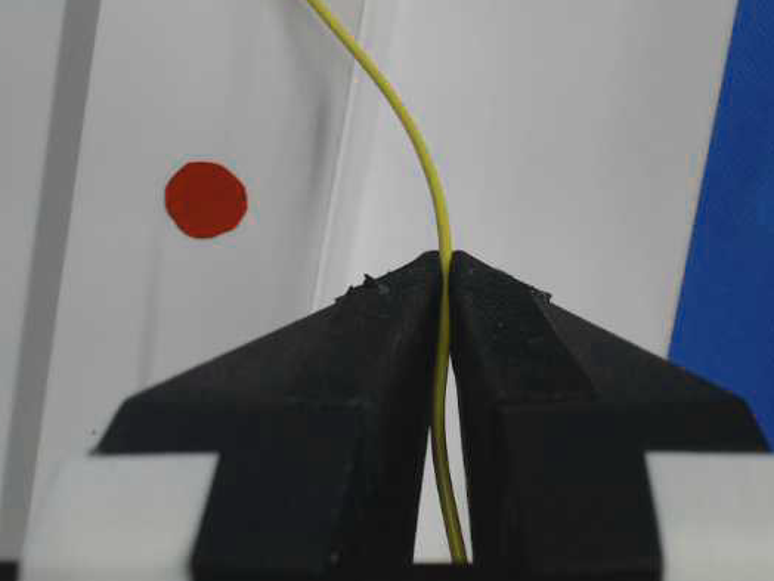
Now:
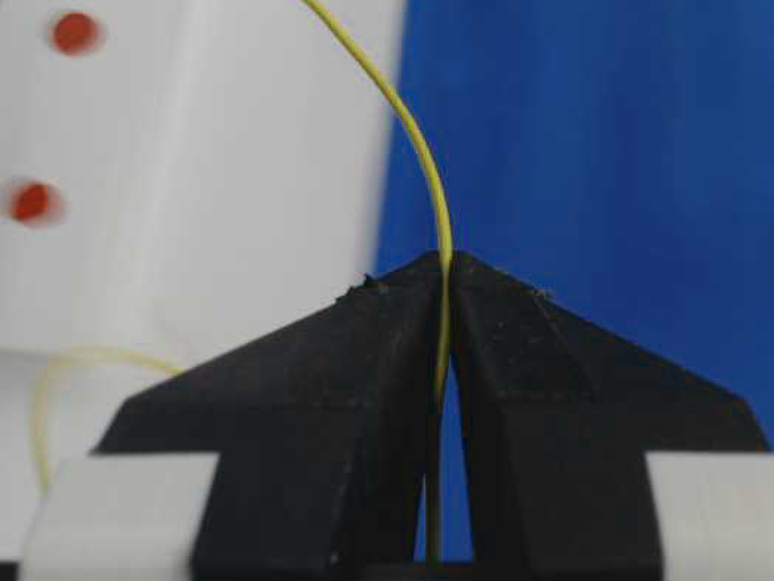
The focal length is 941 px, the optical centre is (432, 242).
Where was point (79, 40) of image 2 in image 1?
[227, 217]
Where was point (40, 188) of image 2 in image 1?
hidden
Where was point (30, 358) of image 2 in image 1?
out of view
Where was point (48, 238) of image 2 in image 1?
hidden
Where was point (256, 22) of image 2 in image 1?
[499, 135]
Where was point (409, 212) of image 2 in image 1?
hidden
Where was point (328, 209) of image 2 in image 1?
hidden
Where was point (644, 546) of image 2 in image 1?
on the gripper
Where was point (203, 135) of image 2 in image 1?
hidden
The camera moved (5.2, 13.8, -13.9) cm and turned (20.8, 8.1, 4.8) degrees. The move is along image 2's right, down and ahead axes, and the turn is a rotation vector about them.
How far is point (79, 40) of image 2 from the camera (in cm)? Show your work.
In image 1: (227, 217)
Lens distortion: small
Corrected for the turn = (227, 217) rotated by (-20.8, -8.1, -4.8) degrees = (76, 604)
Shift in y = 604 − 40 = 564 px
Pixels from centre = 604 − 242 = 362 px
Depth = (focal length × move down − pixels from centre × move ahead) ÷ shift = (941 × 13.8 − 362 × (-13.9)) ÷ 564 = (12985.8 − (-5031.8)) ÷ 564 = 18017.6 ÷ 564 = 31.9 cm
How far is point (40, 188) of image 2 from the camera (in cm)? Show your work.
In image 1: hidden, so can't triangulate
Depth by eye ≈ 30.4 cm
